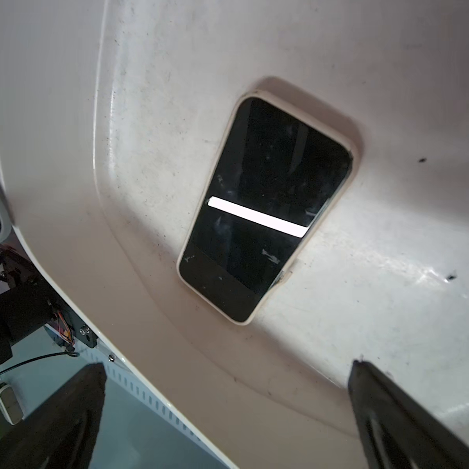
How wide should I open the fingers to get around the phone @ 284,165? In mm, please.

75 mm

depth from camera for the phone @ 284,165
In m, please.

0.158 m

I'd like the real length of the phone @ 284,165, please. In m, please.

0.152 m

